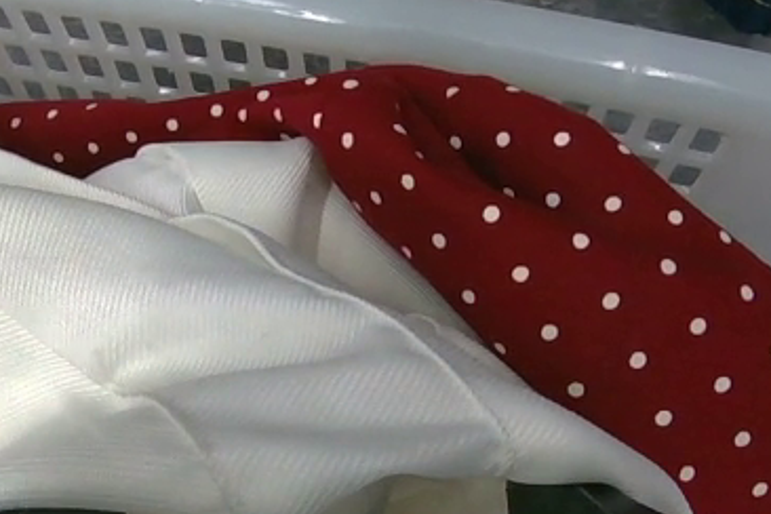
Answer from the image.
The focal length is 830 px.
**If this photo were rotated 180 degrees, would the red polka-dot cloth at (605, 260) end up left of centre?
(A) no (B) yes**
(B)

**Were the red polka-dot cloth at (605, 260) exchanged with an item placed at the very middle of the picture, in which direction, left or right, would the item be carried?
(A) left (B) right**
(B)

**Would panning the wrist camera slightly right bring the white garment at (78, 323) nearer the image centre?
(A) yes (B) no**
(B)

